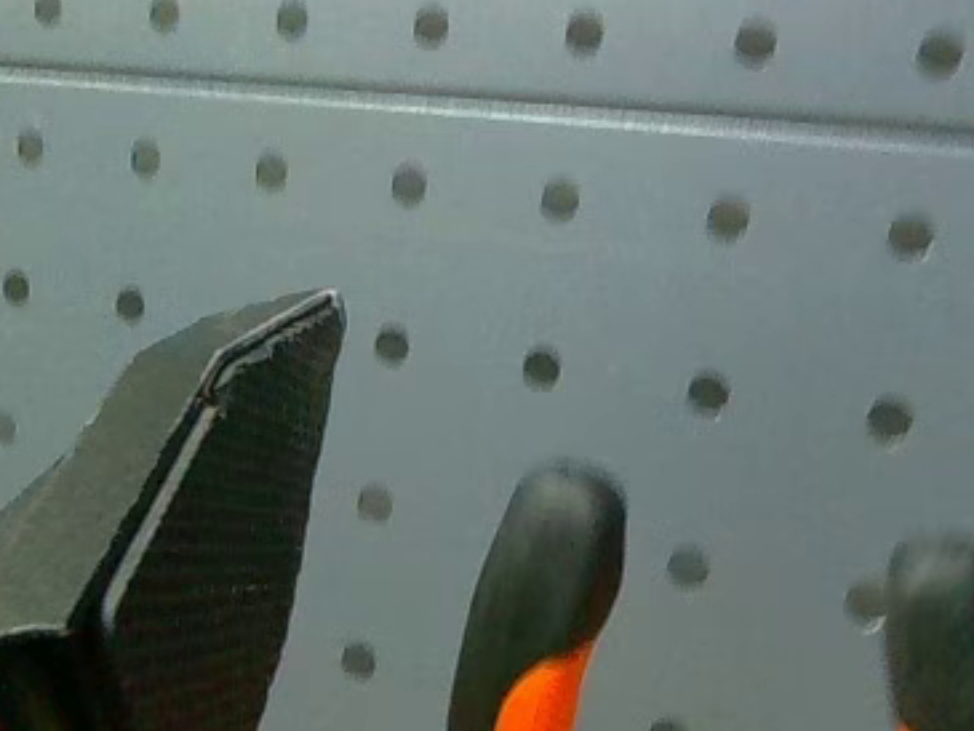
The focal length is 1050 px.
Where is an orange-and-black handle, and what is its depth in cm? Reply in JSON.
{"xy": [551, 569], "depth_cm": 10.6}
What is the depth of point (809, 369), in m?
0.166
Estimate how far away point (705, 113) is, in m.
0.173
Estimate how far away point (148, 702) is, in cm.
6.3
